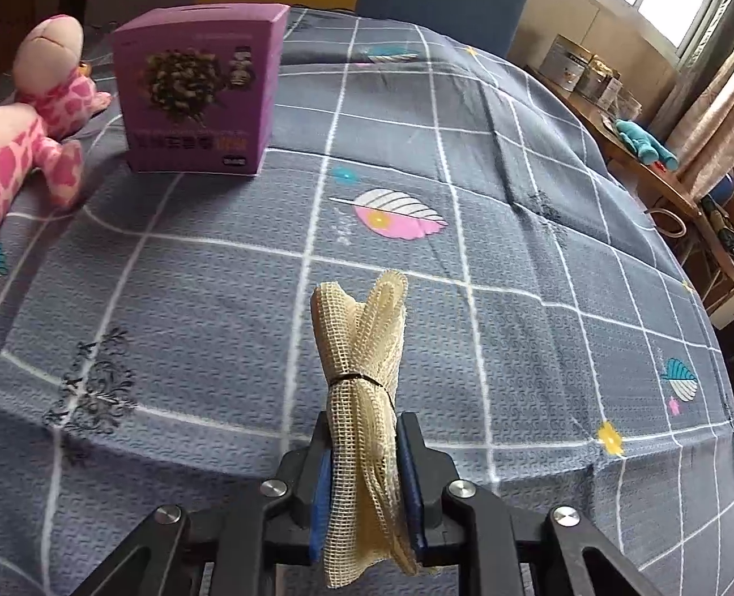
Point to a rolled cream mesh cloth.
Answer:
(366, 381)

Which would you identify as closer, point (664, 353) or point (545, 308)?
point (545, 308)

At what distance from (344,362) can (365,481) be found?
0.036 meters

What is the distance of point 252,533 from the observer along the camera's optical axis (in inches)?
2.27

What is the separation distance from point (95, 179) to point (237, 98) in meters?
0.119

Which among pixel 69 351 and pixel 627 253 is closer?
pixel 69 351

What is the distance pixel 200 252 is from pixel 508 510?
19.1cm

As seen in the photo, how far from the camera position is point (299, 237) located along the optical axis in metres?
0.208

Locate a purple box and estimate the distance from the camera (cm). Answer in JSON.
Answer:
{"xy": [201, 87], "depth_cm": 16.2}

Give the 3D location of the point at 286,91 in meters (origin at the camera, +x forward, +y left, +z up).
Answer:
(0.335, 0.089, 0.234)

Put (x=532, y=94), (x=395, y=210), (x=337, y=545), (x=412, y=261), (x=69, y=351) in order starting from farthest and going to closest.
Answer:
(x=532, y=94) → (x=395, y=210) → (x=412, y=261) → (x=69, y=351) → (x=337, y=545)

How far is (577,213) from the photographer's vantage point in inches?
12.53

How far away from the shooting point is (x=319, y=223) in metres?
0.217

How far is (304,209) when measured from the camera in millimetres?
222

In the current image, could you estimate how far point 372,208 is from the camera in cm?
23.8

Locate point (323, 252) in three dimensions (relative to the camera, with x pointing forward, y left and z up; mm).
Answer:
(206, 26, 27)

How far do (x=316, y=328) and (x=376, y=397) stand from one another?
0.100ft

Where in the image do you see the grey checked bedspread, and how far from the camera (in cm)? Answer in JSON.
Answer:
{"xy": [516, 251], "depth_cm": 25.3}

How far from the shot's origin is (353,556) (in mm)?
81

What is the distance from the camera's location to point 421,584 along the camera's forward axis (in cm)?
11.1
